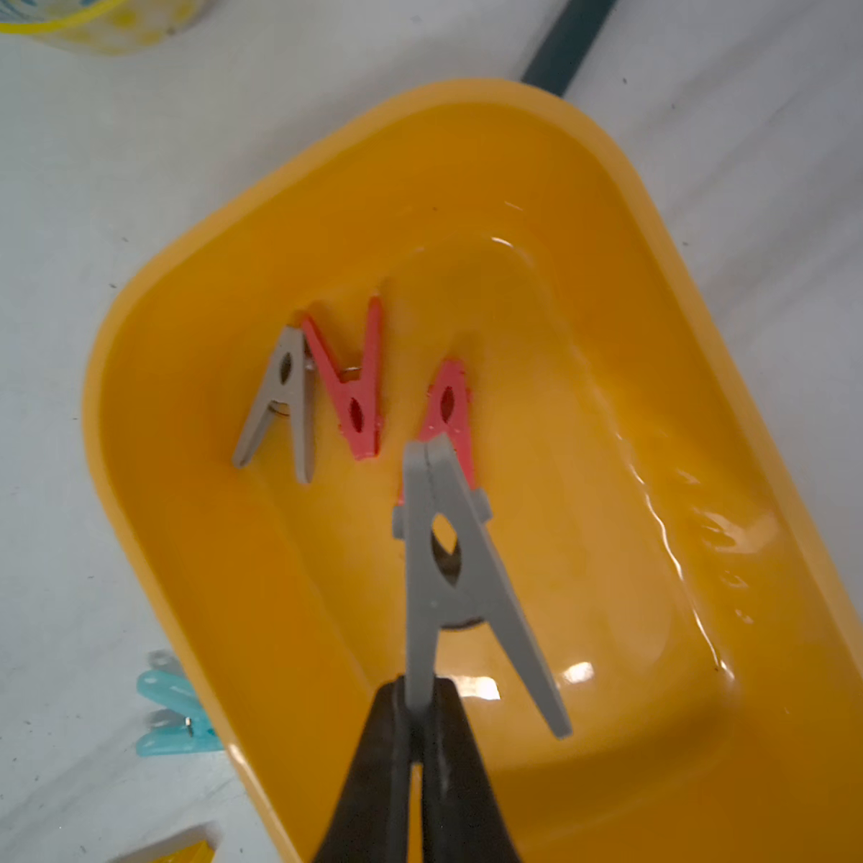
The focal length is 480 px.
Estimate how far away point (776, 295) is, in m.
0.178
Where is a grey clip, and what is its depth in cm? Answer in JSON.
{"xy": [287, 396], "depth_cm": 19.1}
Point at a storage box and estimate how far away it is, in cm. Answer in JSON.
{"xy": [641, 418], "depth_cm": 18.0}
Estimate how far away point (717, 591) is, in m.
0.182
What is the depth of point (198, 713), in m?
0.205
